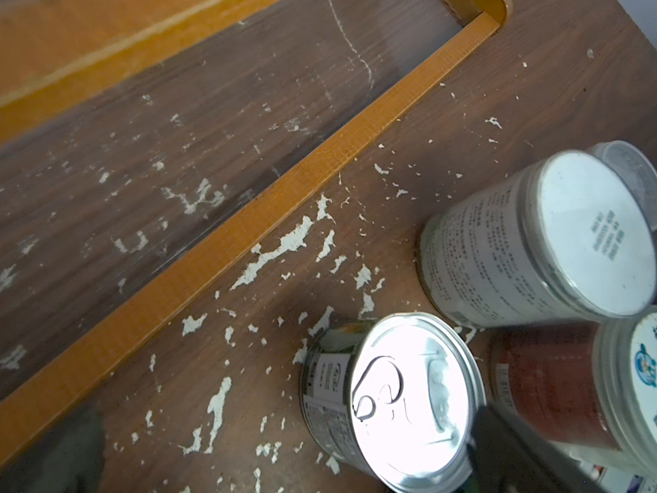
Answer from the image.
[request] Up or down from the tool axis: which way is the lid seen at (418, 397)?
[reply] down
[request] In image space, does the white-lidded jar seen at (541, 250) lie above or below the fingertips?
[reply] above
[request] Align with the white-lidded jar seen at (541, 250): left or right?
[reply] right
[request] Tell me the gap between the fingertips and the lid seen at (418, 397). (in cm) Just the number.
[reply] 11.3
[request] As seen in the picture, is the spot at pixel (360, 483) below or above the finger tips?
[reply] below
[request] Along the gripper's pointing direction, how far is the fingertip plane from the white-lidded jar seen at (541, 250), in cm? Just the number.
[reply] 9.9
